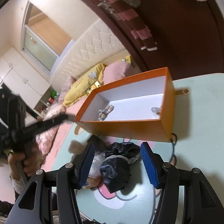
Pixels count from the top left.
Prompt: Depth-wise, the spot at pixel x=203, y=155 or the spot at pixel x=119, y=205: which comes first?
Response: The spot at pixel x=203, y=155.

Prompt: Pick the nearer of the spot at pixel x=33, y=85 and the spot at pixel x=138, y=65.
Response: The spot at pixel x=138, y=65.

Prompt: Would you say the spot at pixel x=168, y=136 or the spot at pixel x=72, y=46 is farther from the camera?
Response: The spot at pixel x=72, y=46.

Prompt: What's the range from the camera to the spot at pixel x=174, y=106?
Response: 7.3 in.

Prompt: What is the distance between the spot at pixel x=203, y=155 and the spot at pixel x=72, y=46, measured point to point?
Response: 49.4 in.

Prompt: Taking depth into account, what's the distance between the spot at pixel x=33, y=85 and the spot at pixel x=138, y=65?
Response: 80.2 in.

